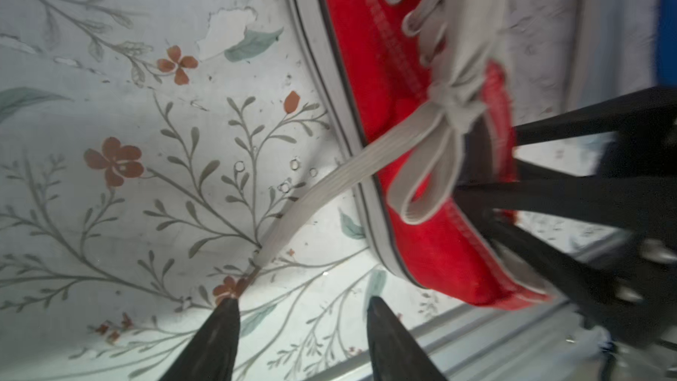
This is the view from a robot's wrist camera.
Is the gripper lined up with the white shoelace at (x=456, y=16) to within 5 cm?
nope

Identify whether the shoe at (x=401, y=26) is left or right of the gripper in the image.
right

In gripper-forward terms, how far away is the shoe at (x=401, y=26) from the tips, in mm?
62 mm

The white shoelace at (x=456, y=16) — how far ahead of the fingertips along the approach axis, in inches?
1.0 in

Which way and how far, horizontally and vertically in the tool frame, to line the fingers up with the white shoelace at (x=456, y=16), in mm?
45 mm right and 92 mm up

